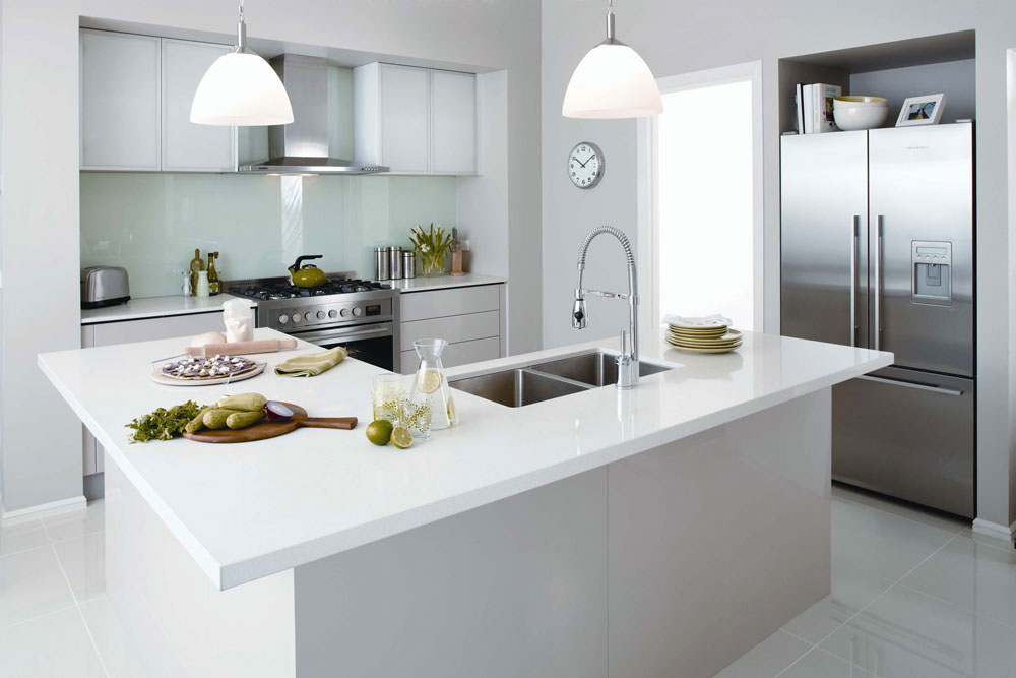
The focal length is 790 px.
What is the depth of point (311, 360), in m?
2.568
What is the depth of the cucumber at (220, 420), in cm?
186.6
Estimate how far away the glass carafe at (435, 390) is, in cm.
190.2
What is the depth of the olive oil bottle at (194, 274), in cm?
469.1
